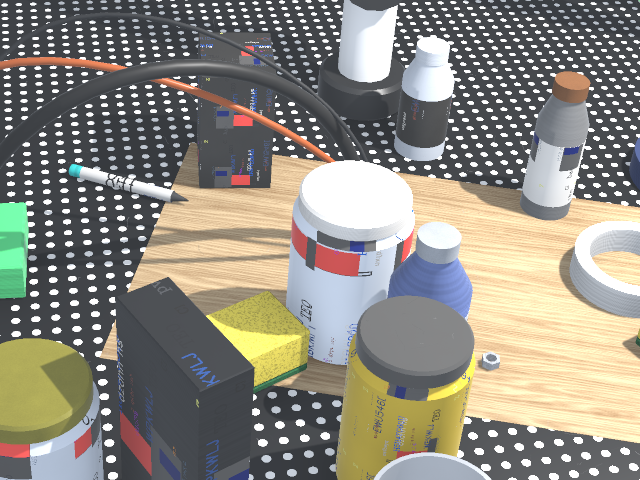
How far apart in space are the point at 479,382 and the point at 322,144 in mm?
334

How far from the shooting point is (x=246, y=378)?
704 mm

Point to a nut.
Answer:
[488,360]

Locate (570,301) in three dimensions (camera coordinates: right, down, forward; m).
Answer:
(0.207, 0.051, 1.039)

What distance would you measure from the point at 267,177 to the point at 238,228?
0.066m

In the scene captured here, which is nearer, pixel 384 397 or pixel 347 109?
pixel 384 397

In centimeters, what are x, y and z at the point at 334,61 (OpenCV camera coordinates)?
(1.4, -17.8, 125.2)

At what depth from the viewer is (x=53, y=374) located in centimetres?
75.1

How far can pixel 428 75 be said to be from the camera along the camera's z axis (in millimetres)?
1137

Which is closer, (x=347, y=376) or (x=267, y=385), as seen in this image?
(x=347, y=376)

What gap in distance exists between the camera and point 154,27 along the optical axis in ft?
4.434

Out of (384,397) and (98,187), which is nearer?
(384,397)

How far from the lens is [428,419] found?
78.5cm

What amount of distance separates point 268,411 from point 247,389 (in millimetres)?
211

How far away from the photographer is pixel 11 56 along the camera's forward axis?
50.52 inches

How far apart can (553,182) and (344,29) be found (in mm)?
258

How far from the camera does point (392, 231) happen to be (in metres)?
0.889

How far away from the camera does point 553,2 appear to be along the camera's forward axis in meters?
1.465
